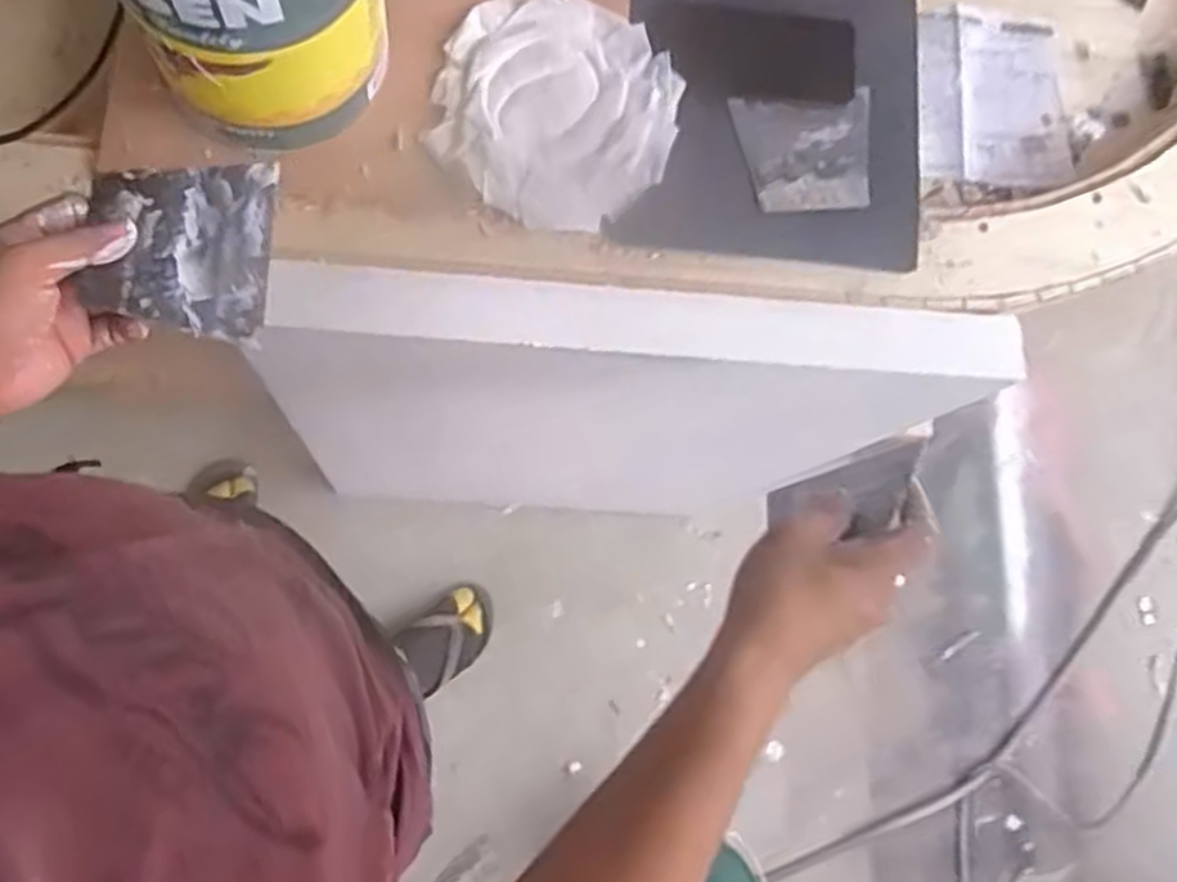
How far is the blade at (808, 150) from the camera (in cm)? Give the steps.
Edges: (729, 118), (869, 118)
Actual size ≈ 10.7 cm
Apparent size = 869 - 729 = 140 px
Focal length ≈ 900 px
Distance from the camera = focal length · actual size / apparent size = 900 · 10.7 / 140 = 68.8 cm
